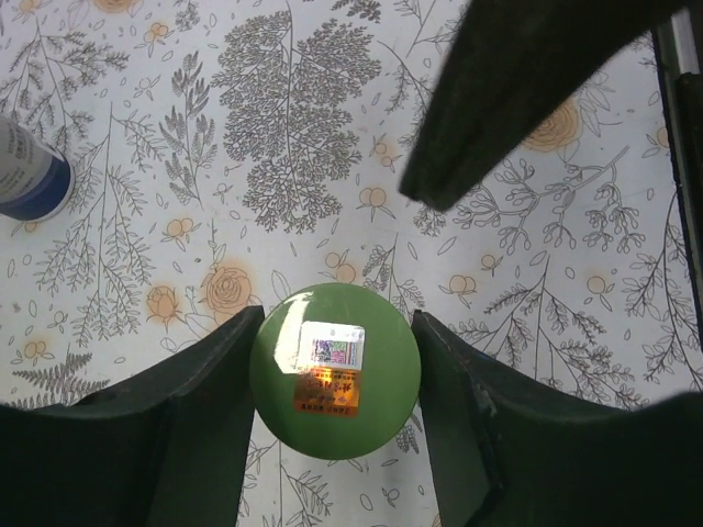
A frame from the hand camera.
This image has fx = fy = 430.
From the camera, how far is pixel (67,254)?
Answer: 26.0 centimetres
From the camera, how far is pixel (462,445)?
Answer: 8.8 centimetres
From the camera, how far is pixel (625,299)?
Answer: 21.5 centimetres
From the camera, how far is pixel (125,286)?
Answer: 25.0 centimetres
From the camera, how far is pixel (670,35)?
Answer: 24.6 centimetres
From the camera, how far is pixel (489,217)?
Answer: 23.3 centimetres
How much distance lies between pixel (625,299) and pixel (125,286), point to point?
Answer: 27.2 centimetres
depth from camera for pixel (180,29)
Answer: 28.8 centimetres
